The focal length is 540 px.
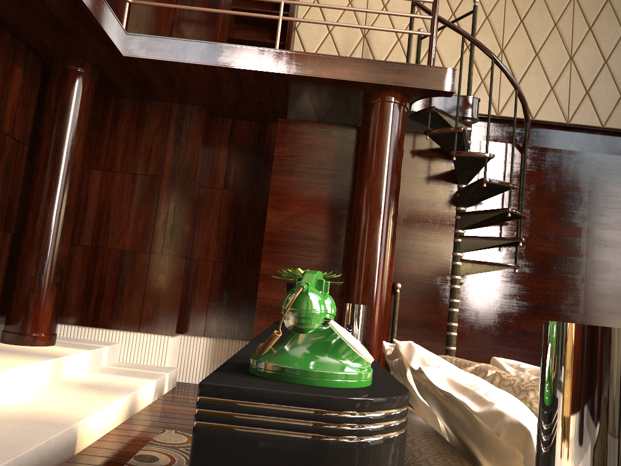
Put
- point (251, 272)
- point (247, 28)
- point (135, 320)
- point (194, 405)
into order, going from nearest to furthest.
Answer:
point (194, 405)
point (135, 320)
point (251, 272)
point (247, 28)

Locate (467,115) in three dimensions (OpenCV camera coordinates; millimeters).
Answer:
(1151, -862, 3949)

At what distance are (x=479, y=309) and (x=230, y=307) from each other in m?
1.93

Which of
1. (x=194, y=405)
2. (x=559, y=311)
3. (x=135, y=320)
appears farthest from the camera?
(x=135, y=320)

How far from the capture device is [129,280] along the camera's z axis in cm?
414

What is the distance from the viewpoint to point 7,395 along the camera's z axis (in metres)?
2.56

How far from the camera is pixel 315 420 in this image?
54cm

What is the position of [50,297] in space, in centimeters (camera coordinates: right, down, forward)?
(-169, 42, 350)

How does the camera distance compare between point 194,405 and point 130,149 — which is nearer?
point 194,405

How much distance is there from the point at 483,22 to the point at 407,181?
184cm

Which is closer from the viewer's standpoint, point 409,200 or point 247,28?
point 409,200

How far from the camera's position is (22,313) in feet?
11.2

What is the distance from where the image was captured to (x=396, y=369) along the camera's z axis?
1.52 meters

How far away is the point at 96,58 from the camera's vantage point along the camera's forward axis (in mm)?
3613

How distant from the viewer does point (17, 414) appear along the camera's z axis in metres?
2.30

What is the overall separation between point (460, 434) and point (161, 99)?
12.8 feet

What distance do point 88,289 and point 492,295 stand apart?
301 centimetres

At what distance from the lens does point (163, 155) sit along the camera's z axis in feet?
14.0

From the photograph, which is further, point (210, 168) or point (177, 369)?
point (210, 168)

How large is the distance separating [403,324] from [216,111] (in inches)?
89.4

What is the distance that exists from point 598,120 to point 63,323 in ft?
15.3

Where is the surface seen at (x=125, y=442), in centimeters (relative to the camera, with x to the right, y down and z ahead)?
(-87, 99, 254)

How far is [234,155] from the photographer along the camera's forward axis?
4523 mm
